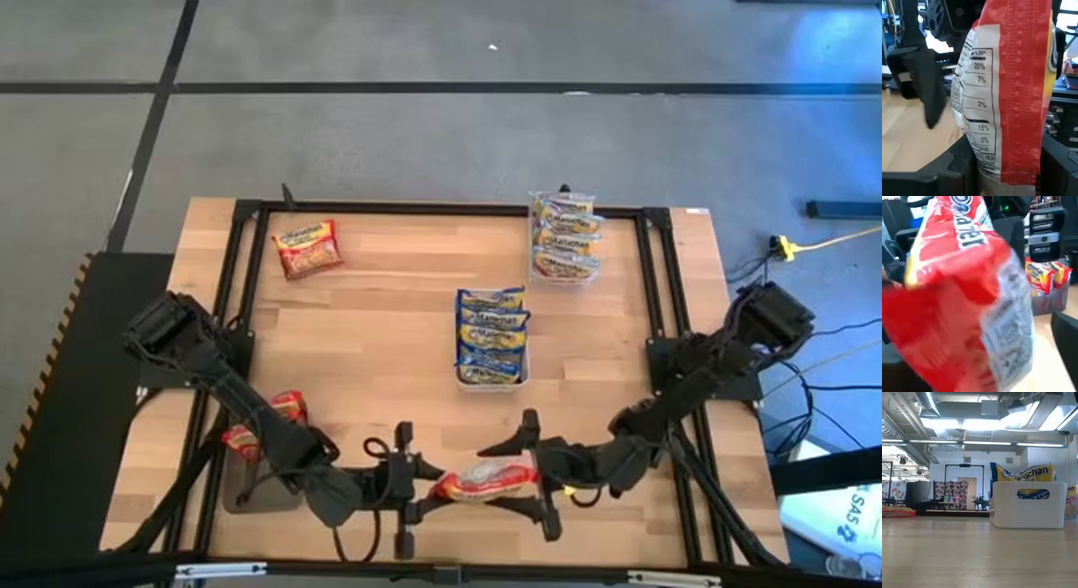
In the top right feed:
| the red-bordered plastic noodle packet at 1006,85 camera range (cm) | 6.3 |
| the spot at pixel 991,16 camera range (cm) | 6.1 |
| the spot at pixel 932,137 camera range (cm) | 42.7 |
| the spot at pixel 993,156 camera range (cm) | 7.0 |
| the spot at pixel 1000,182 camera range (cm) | 7.3 |
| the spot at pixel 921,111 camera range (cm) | 51.0 |
